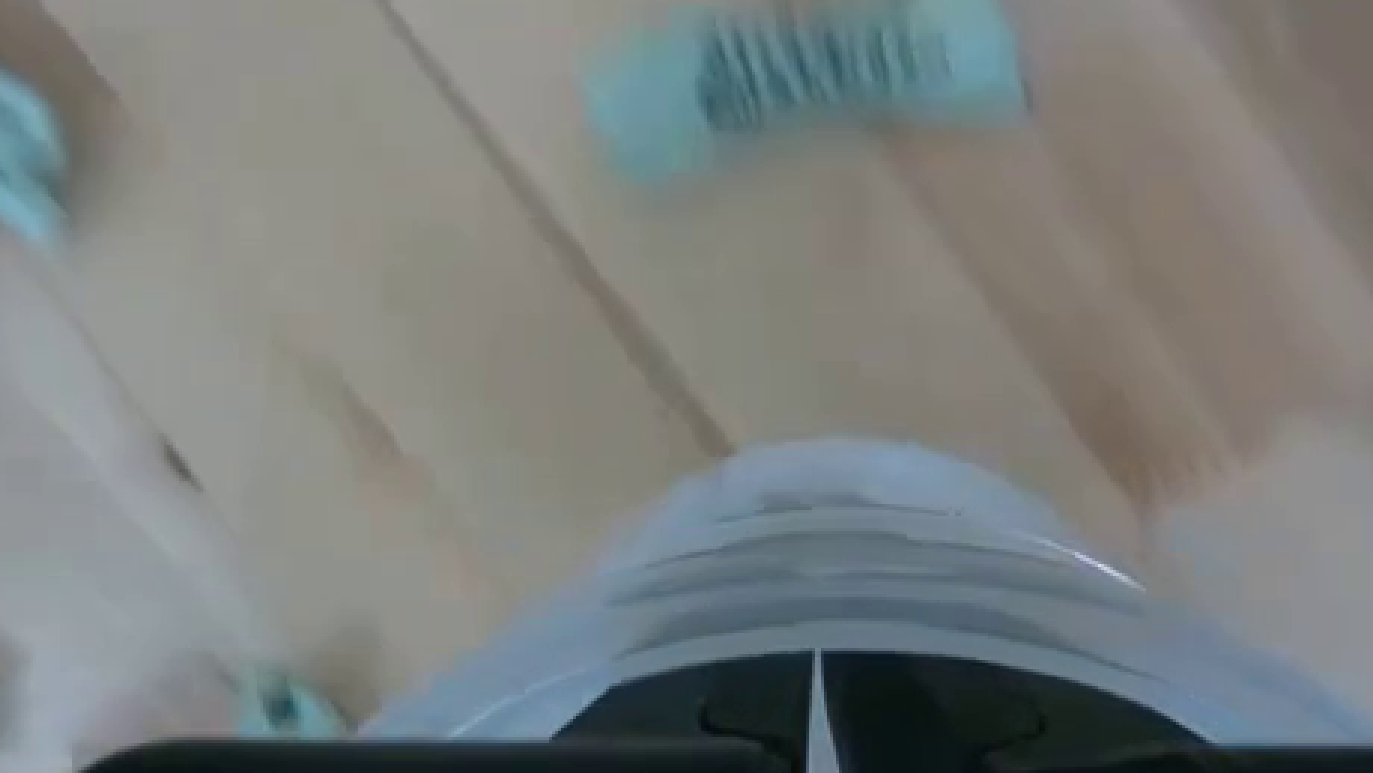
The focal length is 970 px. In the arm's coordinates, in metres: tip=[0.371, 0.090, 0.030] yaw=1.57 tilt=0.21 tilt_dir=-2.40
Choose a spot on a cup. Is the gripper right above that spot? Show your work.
Cup: at (852, 586)
Going straight down, the gripper lands at: (824, 446)
Error right in the image ≈ 0.005 m
Error up in the image ≈ 0.004 m
Image right, in the arm's axes = (cos(yaw), sin(yaw)) = (cos(1.57), sin(1.57)) = (0.001, 1.000)
Image up, in the arm's axes = (-sin(yaw), cos(yaw)) = (-1.000, 0.001)
Move = error right · image right + error up · image up = 0.005 · (0.001, 1.000) + 0.004 · (-1.000, 0.001) = (-0.004, 0.005) m
Target = tip + move = (0.371, 0.090) + (-0.004, 0.005) = (0.367, 0.095) m
Length of the move = √((-0.004)² + 0.005²) = 0.006 m
Lined up (within 0.02 m)? 0.006 < 0.02, so yes
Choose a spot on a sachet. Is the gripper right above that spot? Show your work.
Sachet: at (804, 64)
Going straight down, the gripper lands at: (824, 446)
Error right in the image ≈ -0.004 m
Error up in the image ≈ 0.056 m
Image right, in the arm's axes = (cos(yaw), sin(yaw)) = (cos(1.57), sin(1.57)) = (0.001, 1.000)
Image up, in the arm's axes = (-sin(yaw), cos(yaw)) = (-1.000, 0.001)
Move = error right · image right + error up · image up = -0.004 · (0.001, 1.000) + 0.056 · (-1.000, 0.001) = (-0.056, -0.004) m
Target = tip + move = (0.371, 0.090) + (-0.056, -0.004) = (0.315, 0.086) m
Length of the move = √((-0.056)² + (-0.004)²) = 0.056 m
Lined up (within 0.02 m)? 0.056 ≥ 0.02, so no
